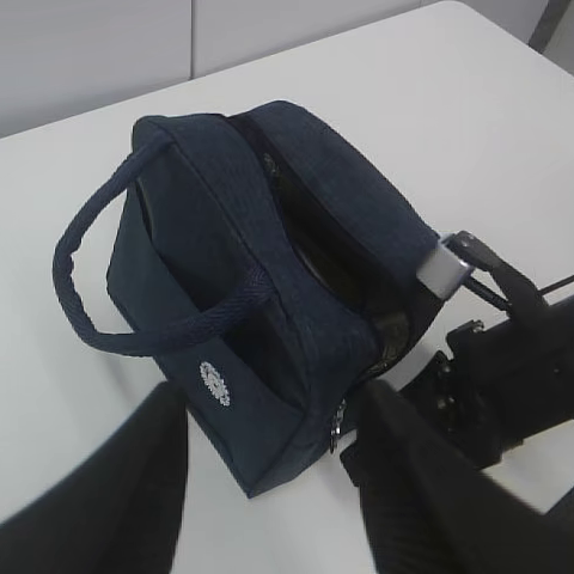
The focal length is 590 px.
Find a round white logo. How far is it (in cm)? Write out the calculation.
Position in the image: (213, 382)
Opposite edges: (202, 364), (229, 403)
Apparent span = √((229 - 202)² + (403 - 364)²) = 47 px
True span ≈ 2.9 cm
Depth = focal length · true span / apparent span = 590 · 2.9 / 47 = 36.4 cm
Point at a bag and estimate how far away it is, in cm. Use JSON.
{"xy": [269, 254], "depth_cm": 29.4}
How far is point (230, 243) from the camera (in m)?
0.30
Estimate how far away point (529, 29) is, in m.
1.09
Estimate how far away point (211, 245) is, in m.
0.32
